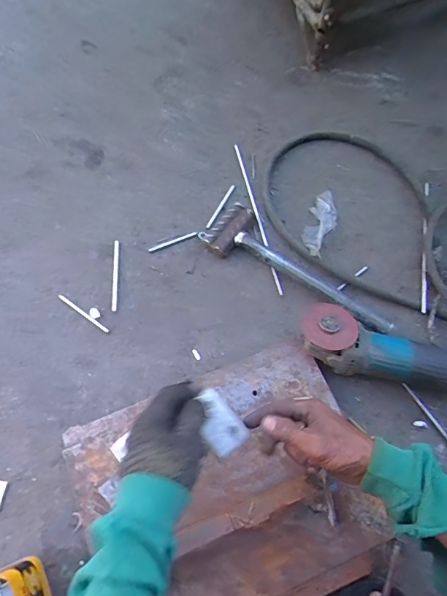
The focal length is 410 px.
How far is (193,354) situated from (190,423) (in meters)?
0.236

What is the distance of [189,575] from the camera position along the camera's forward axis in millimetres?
508

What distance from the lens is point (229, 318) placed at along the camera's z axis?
669 millimetres

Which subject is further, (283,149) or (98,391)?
(283,149)

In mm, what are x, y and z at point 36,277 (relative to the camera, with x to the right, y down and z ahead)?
(-316, -35, 685)

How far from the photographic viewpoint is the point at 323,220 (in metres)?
0.717

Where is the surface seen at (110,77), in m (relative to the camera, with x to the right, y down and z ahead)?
(-0.240, -0.470, 0.863)

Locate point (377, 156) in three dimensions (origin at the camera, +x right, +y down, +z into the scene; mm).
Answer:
(288, -264, 760)

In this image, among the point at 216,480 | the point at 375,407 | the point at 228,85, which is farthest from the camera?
the point at 228,85

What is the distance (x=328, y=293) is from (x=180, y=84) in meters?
0.540

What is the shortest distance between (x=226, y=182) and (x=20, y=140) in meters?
0.404

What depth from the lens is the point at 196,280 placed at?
0.683 meters

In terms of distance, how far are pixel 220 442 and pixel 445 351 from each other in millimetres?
375

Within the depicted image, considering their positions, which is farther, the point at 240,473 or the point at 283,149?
the point at 283,149

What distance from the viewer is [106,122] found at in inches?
31.65

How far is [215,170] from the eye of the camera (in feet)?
2.498

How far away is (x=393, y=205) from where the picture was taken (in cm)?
72.5

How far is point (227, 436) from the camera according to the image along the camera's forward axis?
0.439 m

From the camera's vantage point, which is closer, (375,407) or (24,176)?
(375,407)

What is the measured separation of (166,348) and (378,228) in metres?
0.427

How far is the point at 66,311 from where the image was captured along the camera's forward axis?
2.168 ft

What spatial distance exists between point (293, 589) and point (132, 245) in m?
0.557

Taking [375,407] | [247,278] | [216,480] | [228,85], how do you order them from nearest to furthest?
[216,480]
[375,407]
[247,278]
[228,85]
